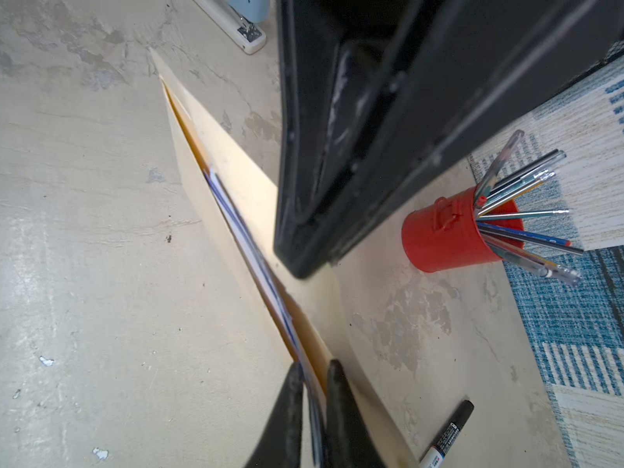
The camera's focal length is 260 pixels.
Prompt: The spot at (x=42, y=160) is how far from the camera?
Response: 9.6 in

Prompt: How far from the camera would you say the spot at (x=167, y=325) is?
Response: 10.0 in

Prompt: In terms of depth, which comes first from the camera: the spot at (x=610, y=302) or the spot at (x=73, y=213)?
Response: the spot at (x=73, y=213)

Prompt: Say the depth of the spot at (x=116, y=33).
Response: 11.7 in

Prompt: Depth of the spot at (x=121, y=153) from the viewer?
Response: 10.7 in

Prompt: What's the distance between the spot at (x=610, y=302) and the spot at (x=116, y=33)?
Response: 29.8 in

